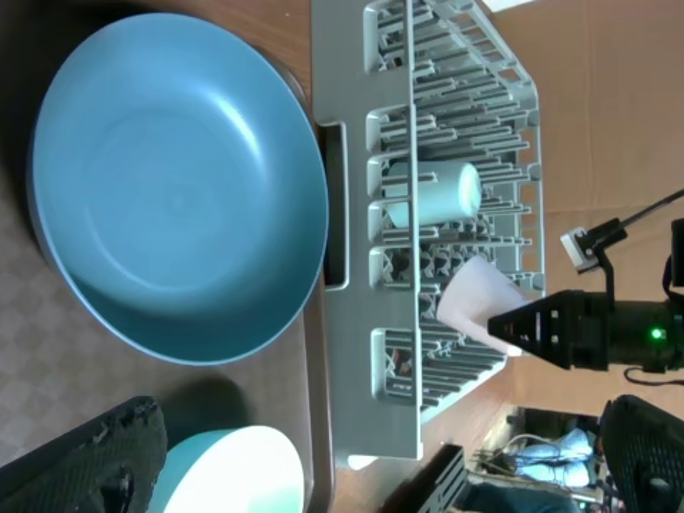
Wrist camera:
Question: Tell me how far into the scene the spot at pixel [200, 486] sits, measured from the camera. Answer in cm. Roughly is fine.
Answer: Its depth is about 28 centimeters.

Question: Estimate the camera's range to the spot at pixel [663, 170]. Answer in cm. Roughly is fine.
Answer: It's about 76 centimeters away.

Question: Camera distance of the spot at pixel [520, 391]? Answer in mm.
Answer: About 947 millimeters.

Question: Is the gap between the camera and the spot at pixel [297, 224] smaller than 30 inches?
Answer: Yep.

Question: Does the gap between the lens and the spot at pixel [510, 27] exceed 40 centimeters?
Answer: Yep.

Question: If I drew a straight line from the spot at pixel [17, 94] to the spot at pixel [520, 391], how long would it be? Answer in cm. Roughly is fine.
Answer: Around 96 centimeters, point to point.

